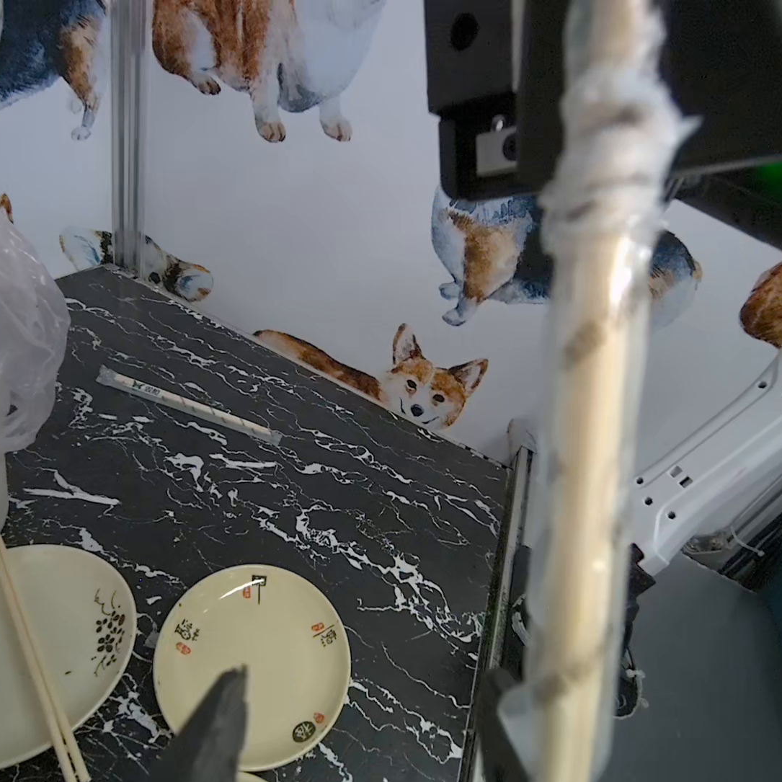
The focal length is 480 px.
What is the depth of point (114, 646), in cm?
35.6
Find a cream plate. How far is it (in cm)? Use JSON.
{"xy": [254, 620], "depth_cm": 40.9}
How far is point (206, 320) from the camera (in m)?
0.741
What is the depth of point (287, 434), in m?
0.601
